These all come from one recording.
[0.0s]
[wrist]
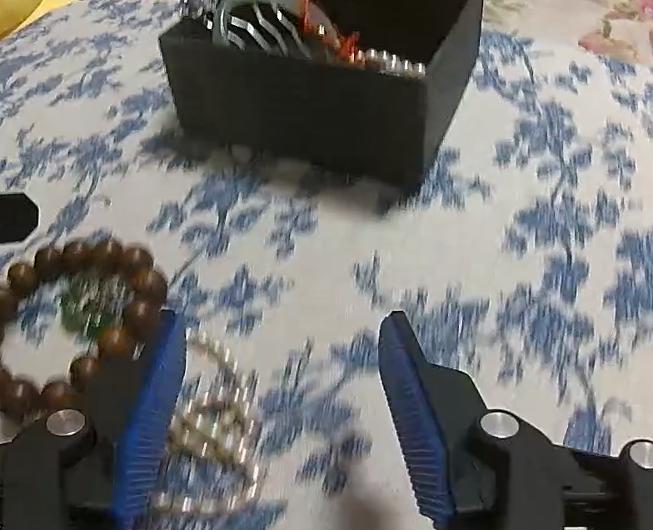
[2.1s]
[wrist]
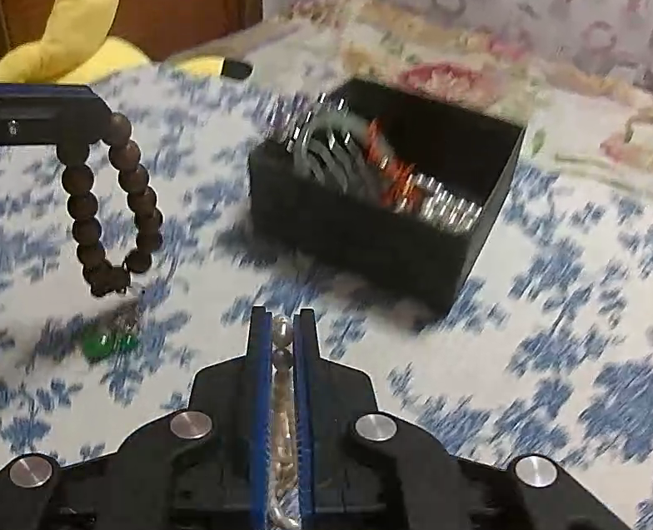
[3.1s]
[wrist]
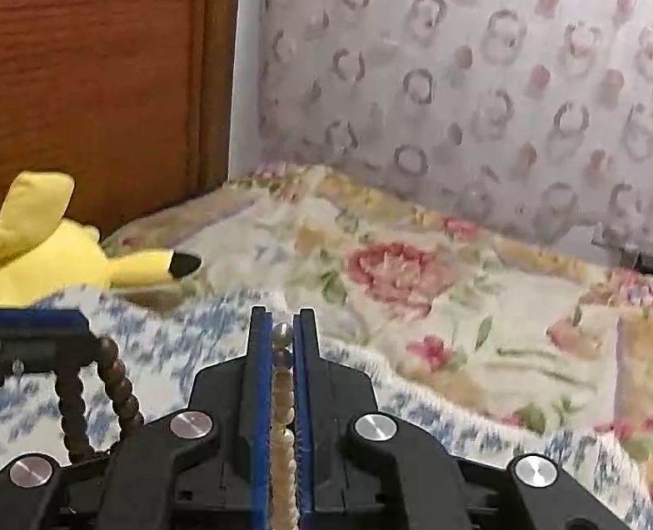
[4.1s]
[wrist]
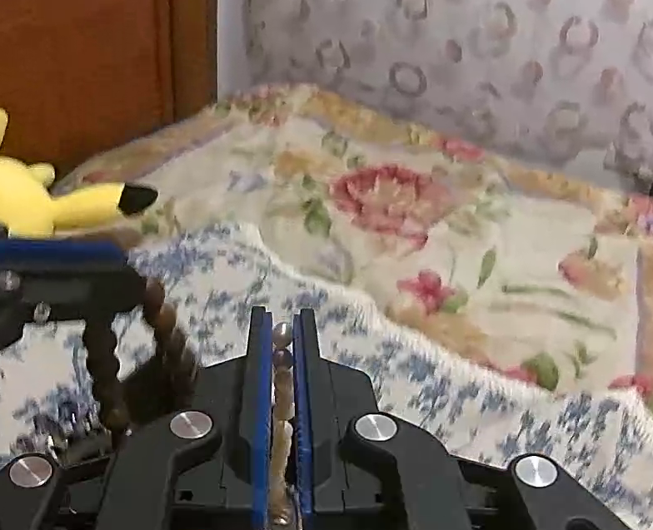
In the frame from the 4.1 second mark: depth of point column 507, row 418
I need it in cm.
59.7 centimeters, roughly.
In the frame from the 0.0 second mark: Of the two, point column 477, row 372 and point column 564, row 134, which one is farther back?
I think point column 564, row 134.
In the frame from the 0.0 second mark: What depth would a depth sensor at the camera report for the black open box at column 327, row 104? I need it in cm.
19.7 centimeters or so.
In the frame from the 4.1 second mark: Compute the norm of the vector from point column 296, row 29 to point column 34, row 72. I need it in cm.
Somewhere around 138.0 centimeters.
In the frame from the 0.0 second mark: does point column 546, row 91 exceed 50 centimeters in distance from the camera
no
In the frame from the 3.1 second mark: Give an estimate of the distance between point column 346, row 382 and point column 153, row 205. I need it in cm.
I get 133.4 centimeters.
